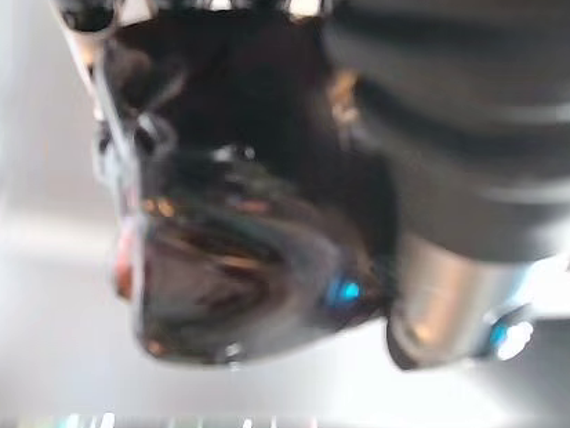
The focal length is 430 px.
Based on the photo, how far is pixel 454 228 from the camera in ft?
0.22

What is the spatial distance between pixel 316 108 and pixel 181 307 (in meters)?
0.05

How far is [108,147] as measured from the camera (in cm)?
9.0

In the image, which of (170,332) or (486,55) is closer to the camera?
(486,55)

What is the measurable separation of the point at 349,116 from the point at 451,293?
3.6 cm

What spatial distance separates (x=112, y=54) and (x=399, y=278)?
0.07m

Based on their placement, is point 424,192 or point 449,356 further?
point 449,356

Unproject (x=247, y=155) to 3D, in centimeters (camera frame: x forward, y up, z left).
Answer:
(8.5, 1.1, 0.7)

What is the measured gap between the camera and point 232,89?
0.08m

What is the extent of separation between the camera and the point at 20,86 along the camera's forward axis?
46.2 centimetres

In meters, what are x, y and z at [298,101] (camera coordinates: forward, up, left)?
(0.081, 0.020, -0.002)

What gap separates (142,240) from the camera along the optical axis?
86mm

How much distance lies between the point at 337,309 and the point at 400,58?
53 millimetres

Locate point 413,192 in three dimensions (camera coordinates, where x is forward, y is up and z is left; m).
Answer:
(0.067, 0.003, -0.019)

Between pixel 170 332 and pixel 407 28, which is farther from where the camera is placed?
pixel 170 332

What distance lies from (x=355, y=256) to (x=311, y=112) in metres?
0.03

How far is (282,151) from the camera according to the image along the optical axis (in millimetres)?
87

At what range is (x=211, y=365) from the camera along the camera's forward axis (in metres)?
0.09

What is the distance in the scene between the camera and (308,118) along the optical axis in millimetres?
84

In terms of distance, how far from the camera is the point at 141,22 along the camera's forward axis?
8.0 centimetres

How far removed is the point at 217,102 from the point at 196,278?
0.04 metres
